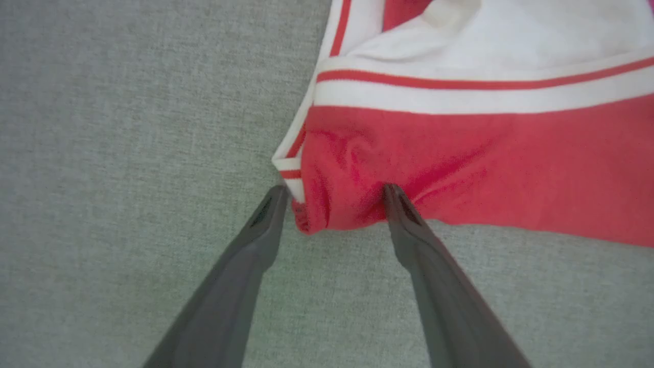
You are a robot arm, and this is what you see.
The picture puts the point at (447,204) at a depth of 0.108 m.
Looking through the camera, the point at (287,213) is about 0.108 m away.
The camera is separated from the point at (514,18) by 0.103 m.
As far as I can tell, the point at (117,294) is 0.106 m from the camera.
